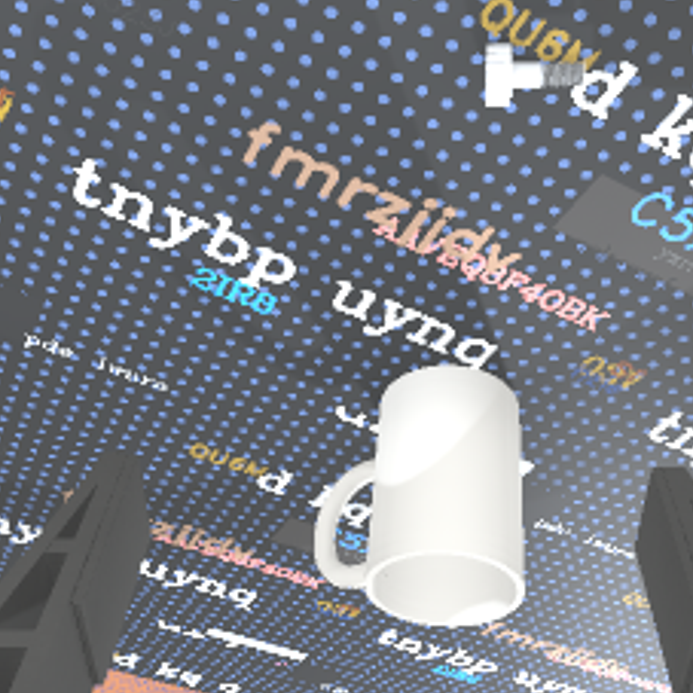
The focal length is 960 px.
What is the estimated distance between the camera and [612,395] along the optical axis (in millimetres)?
435

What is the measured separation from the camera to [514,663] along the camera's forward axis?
65.9 cm

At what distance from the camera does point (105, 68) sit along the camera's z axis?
334mm

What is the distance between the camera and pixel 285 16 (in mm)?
312

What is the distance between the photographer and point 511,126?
334mm

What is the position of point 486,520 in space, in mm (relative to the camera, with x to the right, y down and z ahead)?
(57, 70, 380)

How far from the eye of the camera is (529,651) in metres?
0.64

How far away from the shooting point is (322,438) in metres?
0.48

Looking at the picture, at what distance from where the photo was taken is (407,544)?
0.37m

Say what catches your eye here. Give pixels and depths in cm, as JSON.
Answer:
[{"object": "bolt", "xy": [523, 74], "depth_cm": 30.4}, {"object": "mug", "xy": [438, 502], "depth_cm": 38.2}]
